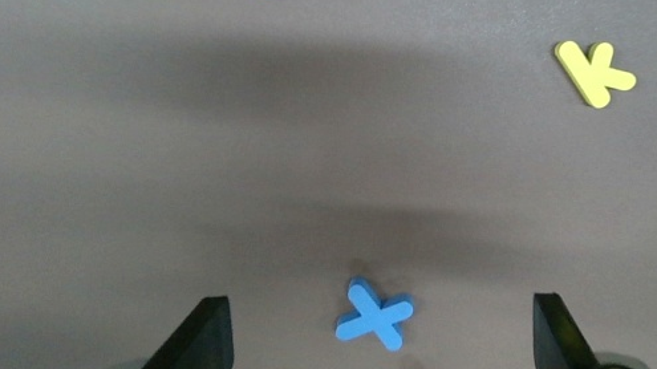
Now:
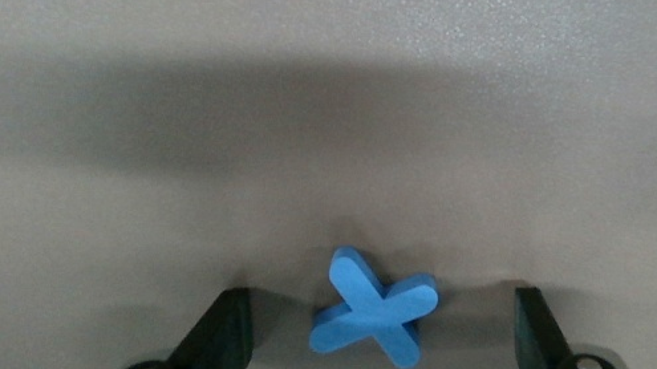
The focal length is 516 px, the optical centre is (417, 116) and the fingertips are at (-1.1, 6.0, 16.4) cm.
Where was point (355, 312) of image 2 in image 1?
[363, 317]
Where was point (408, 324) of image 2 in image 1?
[395, 324]
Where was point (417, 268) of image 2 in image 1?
[402, 290]
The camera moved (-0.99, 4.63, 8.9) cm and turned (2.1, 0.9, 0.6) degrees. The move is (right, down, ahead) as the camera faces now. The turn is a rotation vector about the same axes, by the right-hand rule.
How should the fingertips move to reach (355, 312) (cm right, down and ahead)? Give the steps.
In image 1: (363, 317)
Lens distortion: small
Without the rotation = (363, 317) rotated by (-2.1, -0.9, -0.6) degrees = (356, 340)
Shift in y = 340 - 312 = 28 px
Pixels from centre = 340 - 116 = 224 px
Depth = (focal length * move down - pixels from centre * move ahead) / shift = (516 * 4.63 - 224 * 8.9) / 28 = (2389.08 - 1993.6) / 28 = 395.48 / 28 = 14.1 cm
Right of the camera = (x - centre x) * depth / focal length = (355 - 417) * 14.1 / 516 = -1.7 cm
Down from the camera = (y - centre y) * depth / focal length = (312 - 116) * 14.1 / 516 = 5.4 cm
From the fingertips = (right, down, depth) - fingertips = (-1.7, 5.4, 14.1) - (-1.1, 6.0, 16.4) = (-0.6, -0.6, -2.3) cm
Between the fingers? yes
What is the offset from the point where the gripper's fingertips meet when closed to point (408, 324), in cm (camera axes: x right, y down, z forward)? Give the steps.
In image 1: (395, 324)
Lens distortion: small
Without the rotation = (395, 324) rotated by (-2.1, -0.9, -0.6) degrees = (389, 347)
Shift in y = 347 - 324 = 23 px
Pixels from centre = 347 - 116 = 231 px
Depth = (focal length * move down - pixels from centre * move ahead) / shift = (516 * 4.63 - 231 * 8.9) / 23 = (2389.08 - 2055.9) / 23 = 333.18 / 23 = 14.5 cm
Right of the camera = (x - centre x) * depth / focal length = (408 - 417) * 14.5 / 516 = -0.3 cm
Down from the camera = (y - centre y) * depth / focal length = (324 - 116) * 14.5 / 516 = 5.8 cm
From the fingertips = (right, down, depth) - fingertips = (-0.3, 5.8, 14.5) - (-1.1, 6.0, 16.4) = (0.8, -0.2, -1.9) cm
Between the fingers? yes
